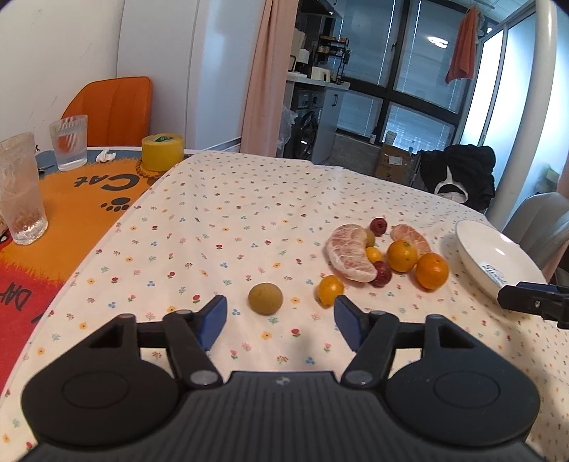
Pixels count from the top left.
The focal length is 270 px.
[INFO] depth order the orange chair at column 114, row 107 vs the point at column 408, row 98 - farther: point at column 408, row 98
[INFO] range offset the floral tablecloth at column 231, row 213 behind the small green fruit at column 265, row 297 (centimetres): 10.3
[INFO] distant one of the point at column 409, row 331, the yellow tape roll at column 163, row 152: yellow tape roll at column 163, row 152
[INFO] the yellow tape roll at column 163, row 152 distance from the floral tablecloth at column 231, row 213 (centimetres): 17.8
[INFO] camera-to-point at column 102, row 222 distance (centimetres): 24.5
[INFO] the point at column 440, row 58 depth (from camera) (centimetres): 181.5
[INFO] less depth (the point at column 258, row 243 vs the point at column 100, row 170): point at column 258, row 243
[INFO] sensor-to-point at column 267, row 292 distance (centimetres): 18.5
